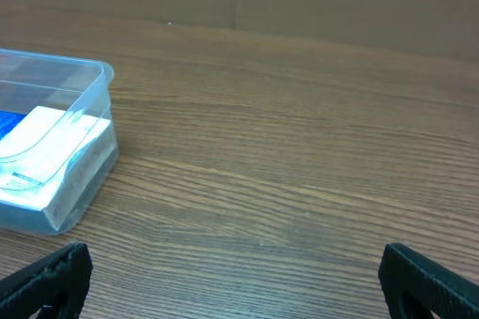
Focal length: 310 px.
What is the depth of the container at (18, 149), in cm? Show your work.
Actual span: about 15.8 cm
Endpoints: (9, 228), (31, 53)
Span in the image = sqrt((31 - 9)^2 + (228 - 53)^2) = 176 px
Depth = focal length * actual span / span in the image = 310 * 15.8 / 176 = 27.8 cm
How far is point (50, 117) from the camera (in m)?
0.290
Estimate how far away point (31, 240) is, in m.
0.249
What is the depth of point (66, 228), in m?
0.254
